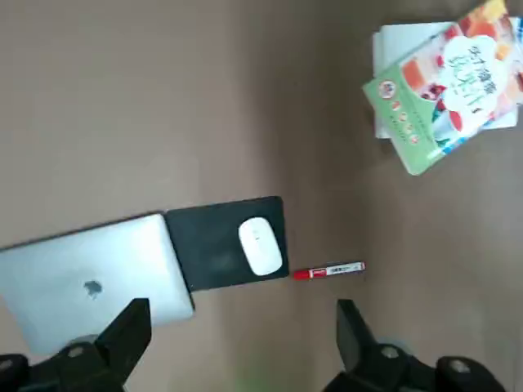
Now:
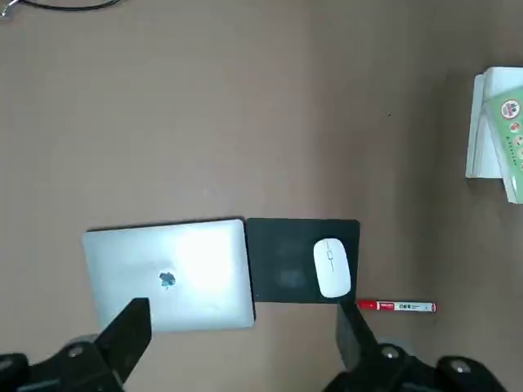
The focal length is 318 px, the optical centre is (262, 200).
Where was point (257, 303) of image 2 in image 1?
[193, 293]
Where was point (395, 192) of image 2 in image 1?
[311, 163]
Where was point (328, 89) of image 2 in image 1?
[228, 64]
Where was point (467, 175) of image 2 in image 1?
[377, 136]
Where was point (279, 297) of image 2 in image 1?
[215, 283]
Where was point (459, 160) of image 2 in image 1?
[368, 123]
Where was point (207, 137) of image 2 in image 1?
[105, 132]
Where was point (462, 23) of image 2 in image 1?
out of view
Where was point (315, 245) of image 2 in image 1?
[241, 227]
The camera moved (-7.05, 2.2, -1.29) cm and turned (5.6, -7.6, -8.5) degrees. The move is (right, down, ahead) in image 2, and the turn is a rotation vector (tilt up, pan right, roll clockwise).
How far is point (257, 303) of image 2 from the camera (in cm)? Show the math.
Same point in image 1: (193, 293)
Lens distortion: small
Without the rotation = (193, 293) rotated by (-5.6, 7.6, 8.5) degrees = (219, 317)
Shift in x = 219 - 257 = -38 px
Pixels from centre = 219 - 262 = -43 px
Depth = (focal length · move right - pixels from centre · move ahead) / shift = (318 · (-7.05) - (-43) · (-1.29)) / (-38) = (-2241.9 - 55.47) / (-38) = -2297.37 / (-38) = 60.5 cm
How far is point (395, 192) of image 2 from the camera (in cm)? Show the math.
Same point in image 1: (311, 163)
Lens distortion: small
Without the rotation = (311, 163) rotated by (-5.6, 7.6, 8.5) degrees = (358, 205)
Shift in x = 358 - 395 = -37 px
Pixels from centre = 358 - 262 = 96 px
Depth = (focal length · move right - pixels from centre · move ahead) / shift = (318 · (-7.05) - 96 · (-1.29)) / (-37) = (-2241.9 - (-123.84)) / (-37) = -2118.06 / (-37) = 57.2 cm
